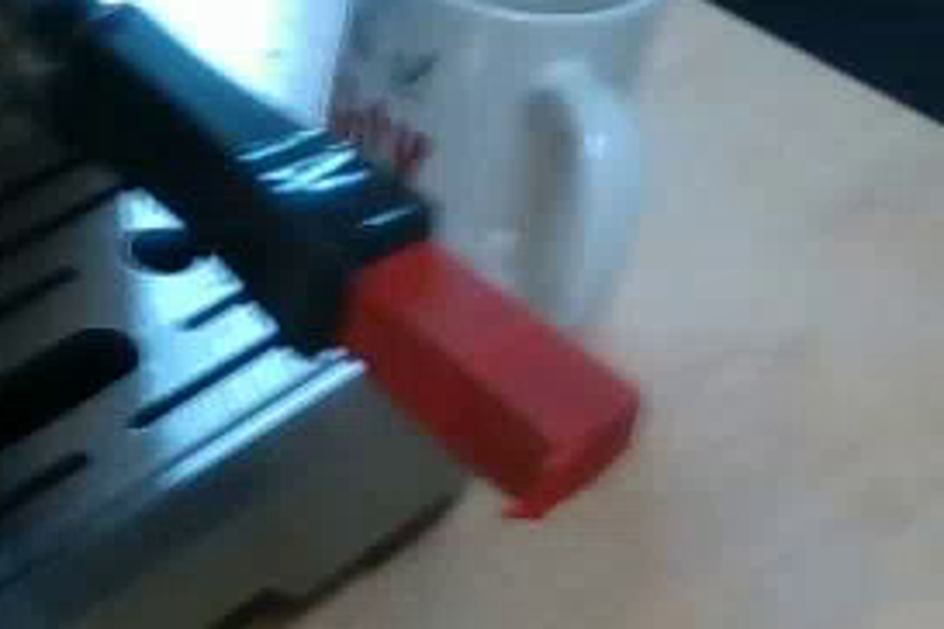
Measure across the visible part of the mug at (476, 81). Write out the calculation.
Actual span ≈ 8.1 cm
Opposite edges: (339, 52), (633, 115)
Apparent span = √((633 - 339)² + (115 - 52)²) = 301 px
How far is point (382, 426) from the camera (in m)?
0.470
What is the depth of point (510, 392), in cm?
30.7
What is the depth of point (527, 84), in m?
0.521
